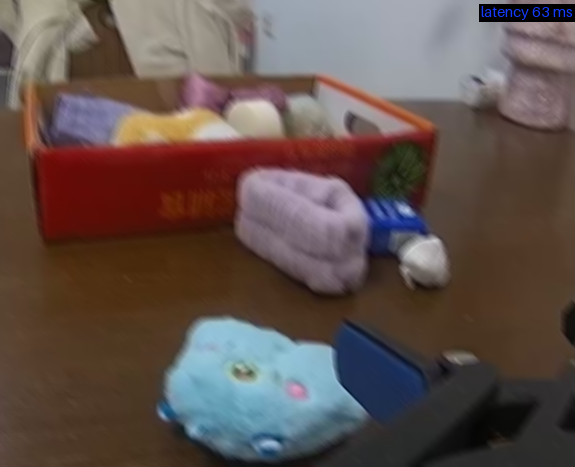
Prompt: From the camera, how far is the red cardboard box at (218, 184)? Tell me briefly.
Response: Roughly 0.408m from the viewpoint.

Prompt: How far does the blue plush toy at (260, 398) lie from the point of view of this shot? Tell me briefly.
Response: Around 0.224m.

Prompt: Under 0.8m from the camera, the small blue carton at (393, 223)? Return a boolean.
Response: true

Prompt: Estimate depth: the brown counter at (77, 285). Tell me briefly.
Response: Roughly 0.339m from the viewpoint.

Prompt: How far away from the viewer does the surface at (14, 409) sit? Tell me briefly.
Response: 0.239m or so.

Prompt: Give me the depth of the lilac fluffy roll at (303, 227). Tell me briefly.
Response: 0.355m, roughly.

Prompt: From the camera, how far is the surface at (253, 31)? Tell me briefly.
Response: Looks like 2.119m.

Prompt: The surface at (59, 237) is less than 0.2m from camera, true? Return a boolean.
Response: false

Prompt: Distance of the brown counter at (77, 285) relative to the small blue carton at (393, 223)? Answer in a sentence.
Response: I'd say 0.218m.

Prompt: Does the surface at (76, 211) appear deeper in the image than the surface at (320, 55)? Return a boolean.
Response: false

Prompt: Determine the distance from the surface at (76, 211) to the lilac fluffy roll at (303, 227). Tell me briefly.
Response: Roughly 0.153m in a straight line.

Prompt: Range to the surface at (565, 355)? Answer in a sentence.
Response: The surface at (565, 355) sits about 0.325m away.

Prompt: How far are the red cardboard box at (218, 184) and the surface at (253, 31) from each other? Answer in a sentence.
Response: It comes to 1.860m.

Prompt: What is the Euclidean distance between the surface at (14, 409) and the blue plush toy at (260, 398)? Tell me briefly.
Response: 0.116m or so.

